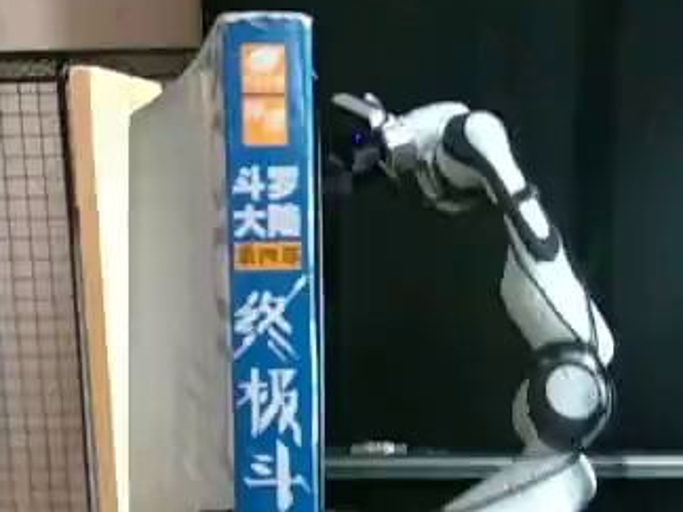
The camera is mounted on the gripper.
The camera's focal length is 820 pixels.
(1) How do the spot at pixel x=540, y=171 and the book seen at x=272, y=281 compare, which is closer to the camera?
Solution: the book seen at x=272, y=281
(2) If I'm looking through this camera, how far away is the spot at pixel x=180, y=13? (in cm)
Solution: approx. 134.6 cm
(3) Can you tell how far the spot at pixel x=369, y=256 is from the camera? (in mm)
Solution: approx. 1592 mm
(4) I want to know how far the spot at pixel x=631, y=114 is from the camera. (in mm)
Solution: approx. 1582 mm
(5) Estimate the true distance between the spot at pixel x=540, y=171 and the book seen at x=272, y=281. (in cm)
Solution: approx. 154.2 cm
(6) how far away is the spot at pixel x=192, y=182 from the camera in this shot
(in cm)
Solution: approx. 15.2 cm
